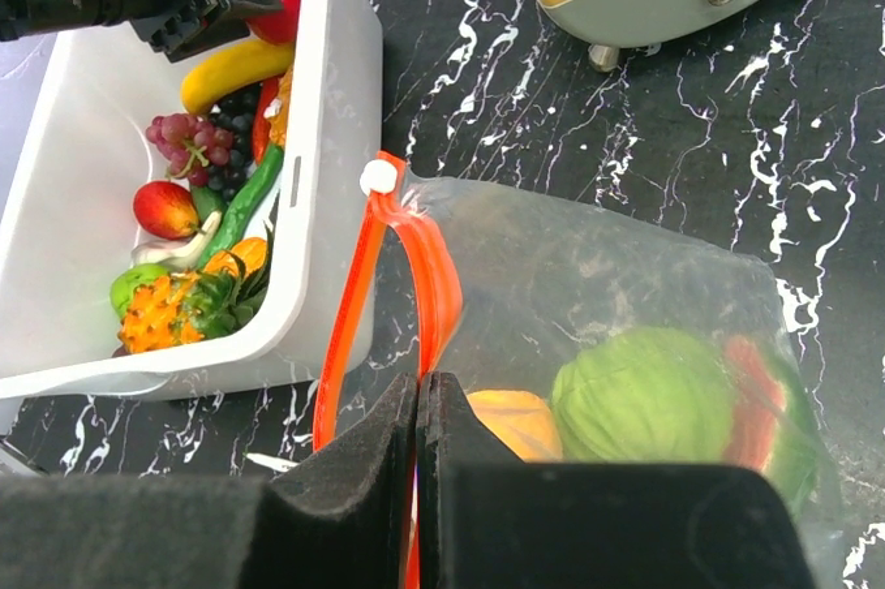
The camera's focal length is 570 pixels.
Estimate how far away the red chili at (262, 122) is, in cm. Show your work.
Real size ~ 8.7 cm
Edges: (255, 161), (271, 78)
Size in the image = sqrt((271 - 255)**2 + (161 - 78)**2) = 85 px
Depth = focal length * real size / size in the image = 570 * 8.7 / 85 = 58.3 cm
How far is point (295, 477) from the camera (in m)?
0.081
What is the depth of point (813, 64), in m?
0.386
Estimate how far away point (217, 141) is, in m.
0.548
